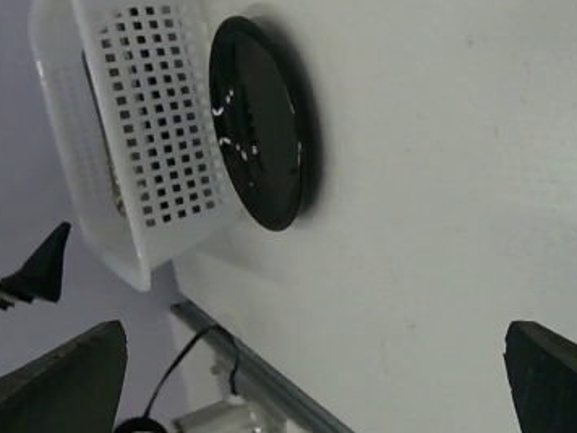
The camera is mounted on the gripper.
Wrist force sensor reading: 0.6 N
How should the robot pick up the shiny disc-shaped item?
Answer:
Grip it gently by its rim.
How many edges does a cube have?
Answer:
A cube has twelve edges.
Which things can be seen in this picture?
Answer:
A white plastic basket with square holes, a glossy black round object, a dark cable and parts of a dark gripper are in view.
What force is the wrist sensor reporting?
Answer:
The wrist sensor is reporting 0.6 N.
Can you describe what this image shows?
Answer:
A glossy black round object lies on a white surface beside a white perforated basket, with dark gripper fingers at the edges of the view.
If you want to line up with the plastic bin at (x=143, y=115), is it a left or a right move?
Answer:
left
